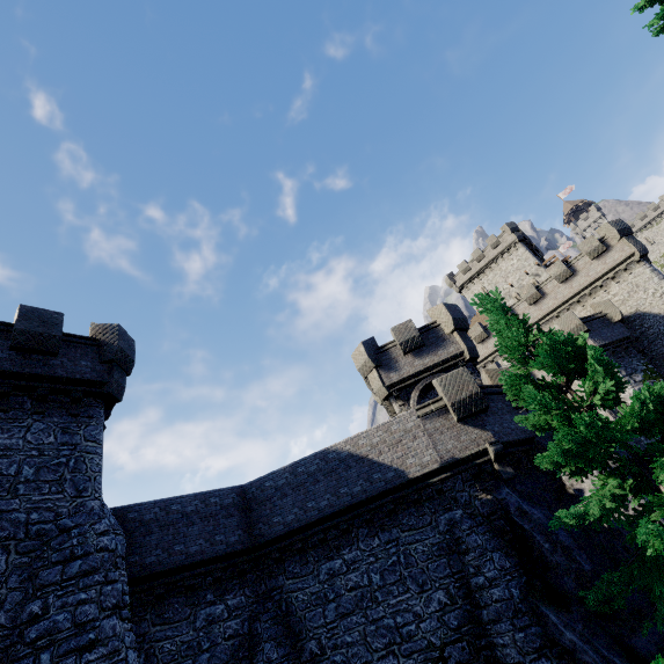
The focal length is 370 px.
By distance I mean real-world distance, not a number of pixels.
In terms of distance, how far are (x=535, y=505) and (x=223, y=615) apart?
11897mm

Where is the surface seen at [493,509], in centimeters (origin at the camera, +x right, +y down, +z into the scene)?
(590, 651, 1337)

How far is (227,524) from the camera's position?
14.8 m

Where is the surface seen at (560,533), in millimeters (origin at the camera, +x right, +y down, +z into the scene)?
(7324, 6484, 11702)

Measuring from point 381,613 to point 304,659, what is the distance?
3240mm

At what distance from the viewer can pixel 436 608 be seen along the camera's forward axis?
40.6 ft

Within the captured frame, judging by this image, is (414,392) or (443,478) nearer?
(443,478)

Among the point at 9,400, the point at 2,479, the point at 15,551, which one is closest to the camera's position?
the point at 15,551

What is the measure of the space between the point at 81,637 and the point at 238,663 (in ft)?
19.6

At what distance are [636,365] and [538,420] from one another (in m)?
23.7

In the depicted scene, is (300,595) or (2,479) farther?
(300,595)

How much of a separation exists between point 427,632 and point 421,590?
1.18 m

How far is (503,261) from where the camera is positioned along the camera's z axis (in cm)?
5162

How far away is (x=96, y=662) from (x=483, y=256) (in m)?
55.2

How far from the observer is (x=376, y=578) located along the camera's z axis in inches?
525

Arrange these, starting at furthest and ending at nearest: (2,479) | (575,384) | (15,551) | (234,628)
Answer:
(575,384) > (234,628) > (2,479) > (15,551)

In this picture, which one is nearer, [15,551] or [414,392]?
[15,551]

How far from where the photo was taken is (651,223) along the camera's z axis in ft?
264

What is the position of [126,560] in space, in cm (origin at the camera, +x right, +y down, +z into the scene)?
(-724, 809, 1270)

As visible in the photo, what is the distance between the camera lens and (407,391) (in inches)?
827

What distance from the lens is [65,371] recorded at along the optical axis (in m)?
13.3

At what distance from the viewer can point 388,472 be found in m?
14.6

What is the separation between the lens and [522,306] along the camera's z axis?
36133 millimetres
